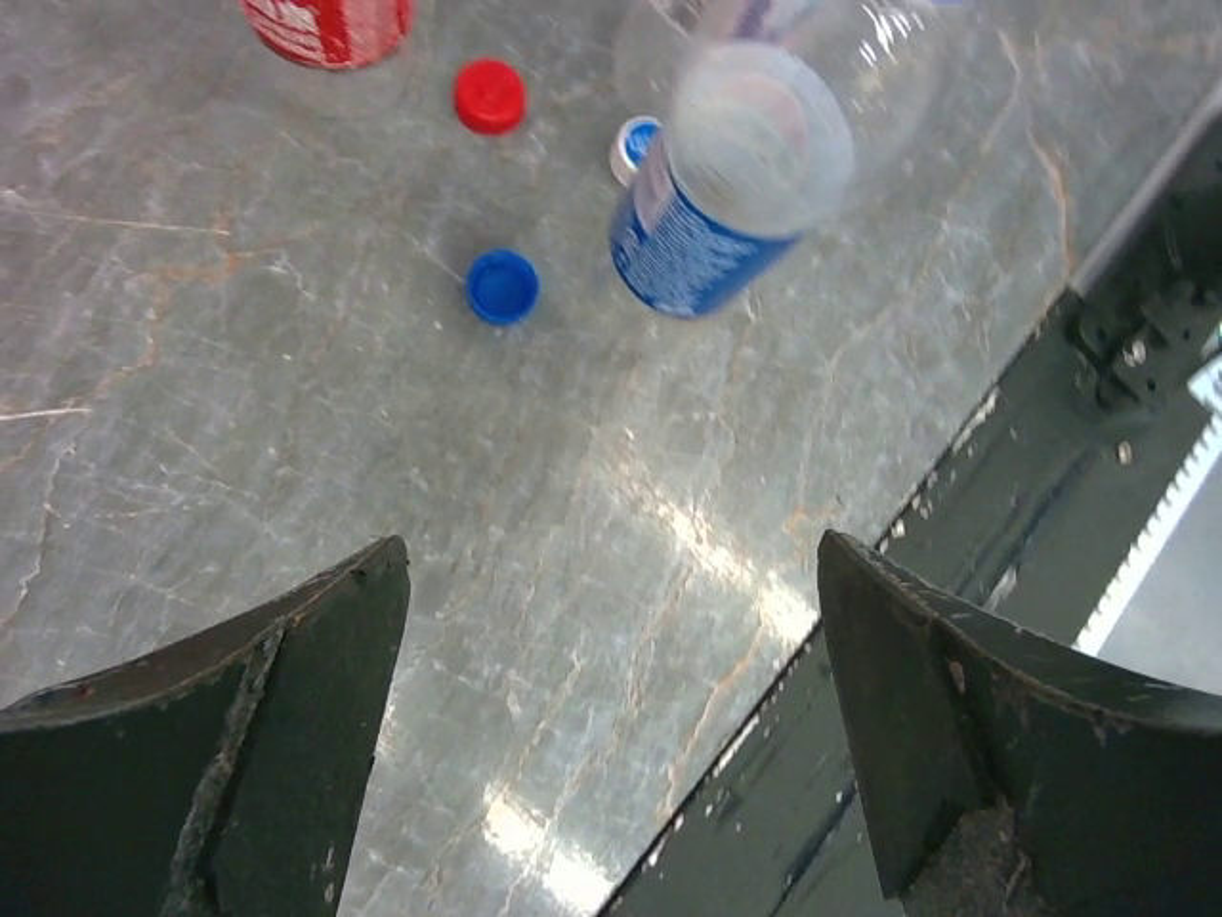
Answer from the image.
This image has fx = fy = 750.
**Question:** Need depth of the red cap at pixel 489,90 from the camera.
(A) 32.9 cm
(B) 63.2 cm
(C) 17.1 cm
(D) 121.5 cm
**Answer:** A

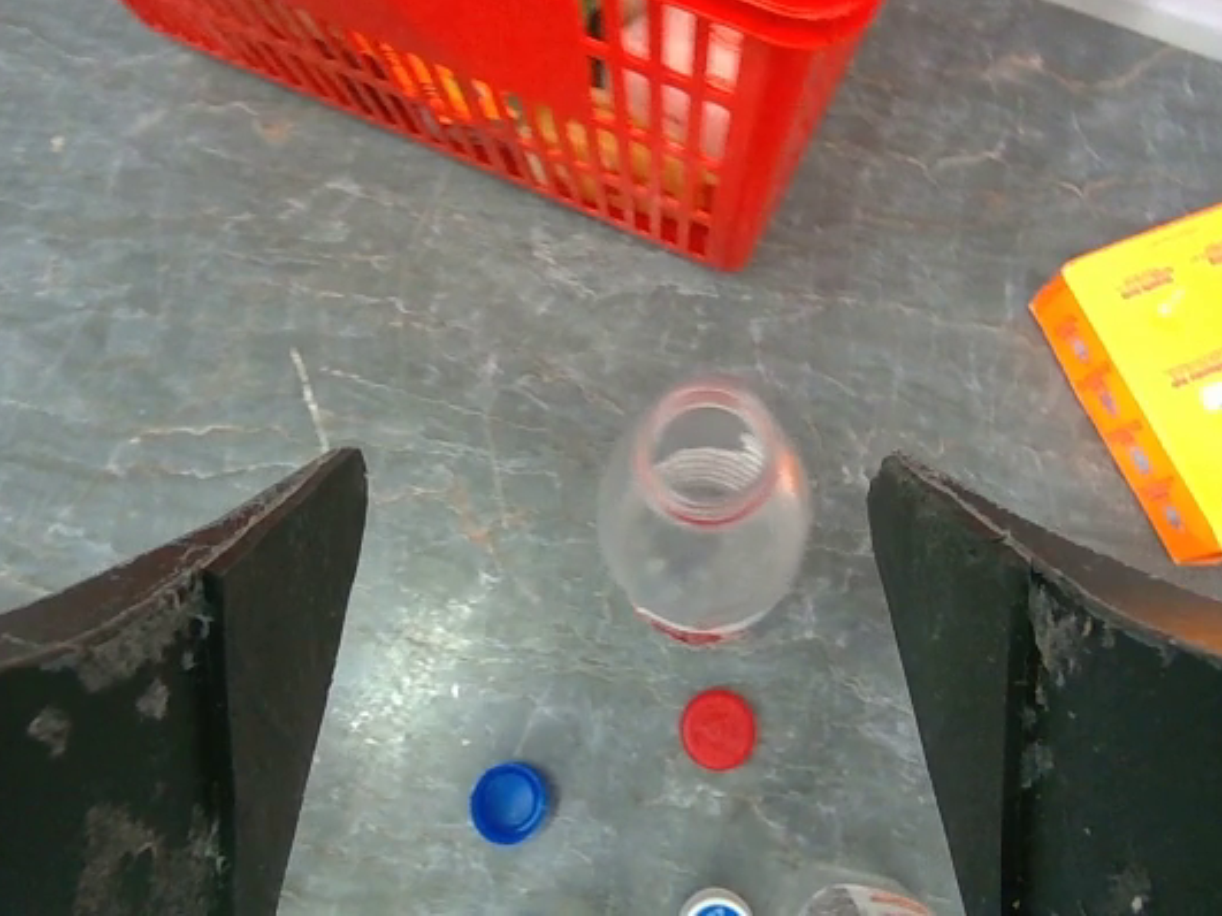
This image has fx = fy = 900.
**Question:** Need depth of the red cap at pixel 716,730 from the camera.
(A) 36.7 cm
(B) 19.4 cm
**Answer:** A

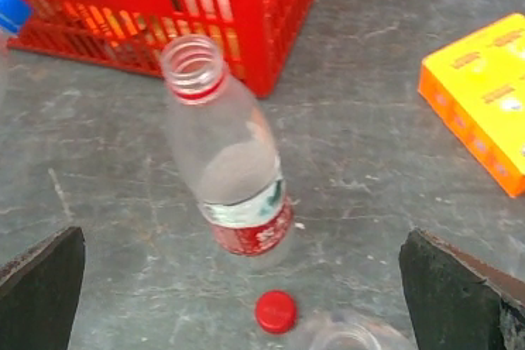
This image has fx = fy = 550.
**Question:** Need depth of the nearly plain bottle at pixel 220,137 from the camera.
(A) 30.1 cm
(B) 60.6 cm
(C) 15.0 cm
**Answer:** A

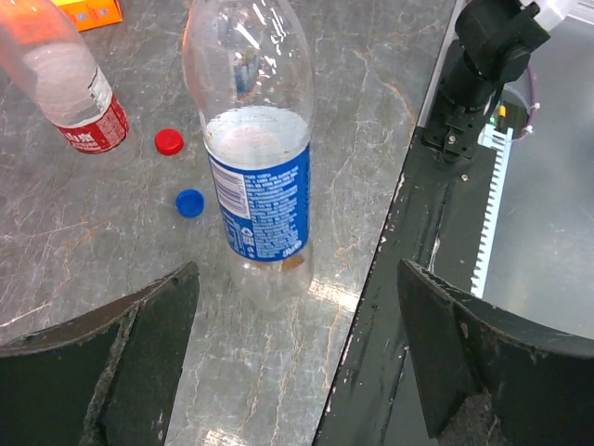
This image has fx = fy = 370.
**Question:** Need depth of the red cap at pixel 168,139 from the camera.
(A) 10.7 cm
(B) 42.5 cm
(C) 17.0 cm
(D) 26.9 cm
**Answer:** B

